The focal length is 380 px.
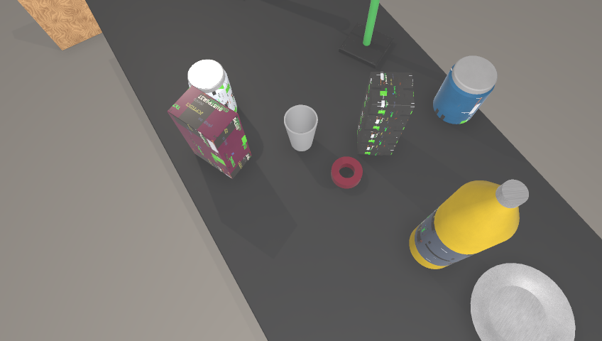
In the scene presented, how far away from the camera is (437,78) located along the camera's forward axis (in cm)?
86.4

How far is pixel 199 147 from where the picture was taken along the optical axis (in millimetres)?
720

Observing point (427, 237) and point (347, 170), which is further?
point (347, 170)

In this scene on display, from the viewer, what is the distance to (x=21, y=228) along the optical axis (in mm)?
1407

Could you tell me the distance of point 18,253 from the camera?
137.1 centimetres

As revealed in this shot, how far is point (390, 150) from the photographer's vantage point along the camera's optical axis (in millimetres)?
767

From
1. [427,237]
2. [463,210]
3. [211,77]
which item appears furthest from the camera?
[211,77]

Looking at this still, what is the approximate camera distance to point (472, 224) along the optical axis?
0.482 meters

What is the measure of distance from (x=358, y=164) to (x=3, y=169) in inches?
58.77

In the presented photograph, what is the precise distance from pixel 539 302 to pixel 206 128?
0.660 m

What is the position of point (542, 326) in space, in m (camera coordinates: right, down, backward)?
(0.422, 0.272, -0.658)

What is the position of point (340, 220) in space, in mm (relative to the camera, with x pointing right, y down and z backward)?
(77, 98, -741)

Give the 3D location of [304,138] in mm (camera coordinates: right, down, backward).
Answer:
(8, -62, -729)

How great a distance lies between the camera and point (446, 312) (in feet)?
2.210

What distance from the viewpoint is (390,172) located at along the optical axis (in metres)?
0.777

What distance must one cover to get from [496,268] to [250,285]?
44.9 cm

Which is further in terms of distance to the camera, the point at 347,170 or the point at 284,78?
the point at 284,78

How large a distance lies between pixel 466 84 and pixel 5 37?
2.040m

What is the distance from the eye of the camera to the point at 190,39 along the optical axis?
91.9 centimetres

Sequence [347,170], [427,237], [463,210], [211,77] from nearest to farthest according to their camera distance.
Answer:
[463,210] < [427,237] < [211,77] < [347,170]

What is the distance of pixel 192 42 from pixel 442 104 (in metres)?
0.599

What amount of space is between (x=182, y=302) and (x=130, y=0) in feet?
3.117
